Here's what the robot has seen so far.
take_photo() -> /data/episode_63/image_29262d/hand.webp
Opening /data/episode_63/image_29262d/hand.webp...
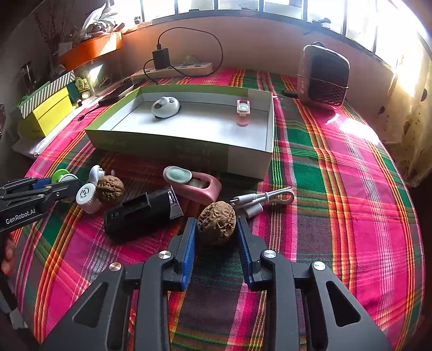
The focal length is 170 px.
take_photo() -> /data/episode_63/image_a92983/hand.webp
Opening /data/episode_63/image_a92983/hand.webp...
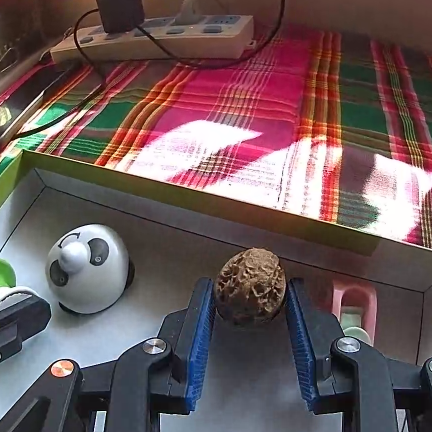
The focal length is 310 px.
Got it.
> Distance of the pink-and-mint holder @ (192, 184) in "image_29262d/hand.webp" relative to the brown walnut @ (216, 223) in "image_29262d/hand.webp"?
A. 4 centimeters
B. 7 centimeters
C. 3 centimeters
A
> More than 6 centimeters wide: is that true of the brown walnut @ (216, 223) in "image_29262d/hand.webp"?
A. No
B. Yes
A
